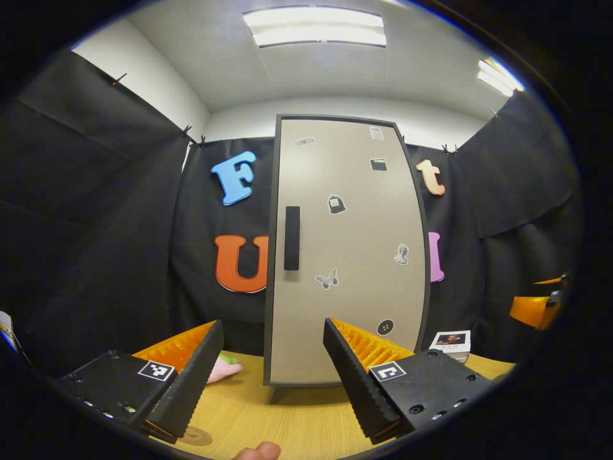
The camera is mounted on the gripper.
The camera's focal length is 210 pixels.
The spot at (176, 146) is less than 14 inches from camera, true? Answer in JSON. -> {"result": false}
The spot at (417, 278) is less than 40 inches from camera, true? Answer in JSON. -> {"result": true}
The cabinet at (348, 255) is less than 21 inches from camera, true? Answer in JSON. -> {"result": true}
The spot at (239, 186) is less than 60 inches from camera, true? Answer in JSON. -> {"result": true}
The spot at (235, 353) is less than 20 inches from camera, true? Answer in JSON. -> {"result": false}
